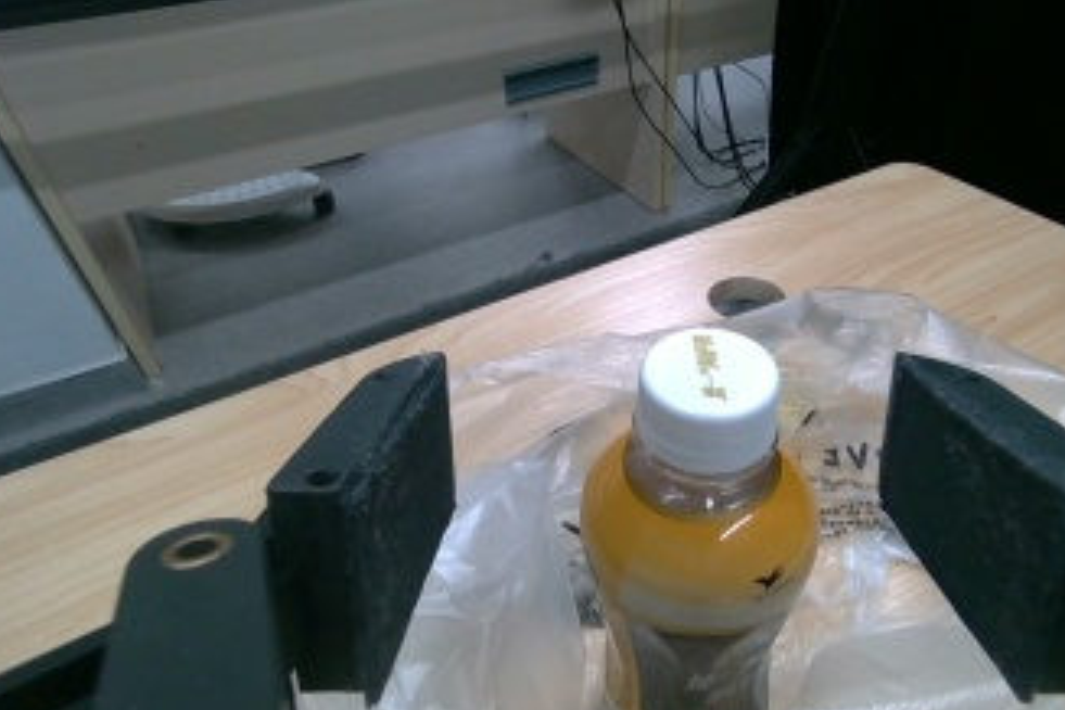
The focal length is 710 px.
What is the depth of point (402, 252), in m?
1.66
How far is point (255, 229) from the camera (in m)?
1.76
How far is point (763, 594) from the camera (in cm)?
15.6
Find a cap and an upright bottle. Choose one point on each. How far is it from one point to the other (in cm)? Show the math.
Cap: at (705, 395), depth ≈ 14.3 cm
Upright bottle: at (698, 571), depth ≈ 15.3 cm
Difference in the image plane ≈ 3.9 cm
Depth difference = 15.3 − 14.3 = 1.0 cm
Total distance = √(difference in the image plane² + depth difference²) = √(3.9² + 1.0²) = 4.0 cm
